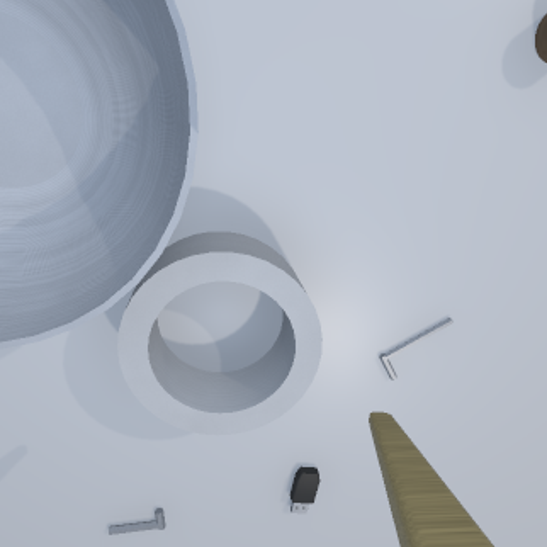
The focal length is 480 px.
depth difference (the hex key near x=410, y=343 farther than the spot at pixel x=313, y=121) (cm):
4.1
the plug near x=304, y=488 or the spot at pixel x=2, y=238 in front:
spot at pixel x=2, y=238
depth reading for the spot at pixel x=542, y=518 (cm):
38.2
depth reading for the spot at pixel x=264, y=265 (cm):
23.8
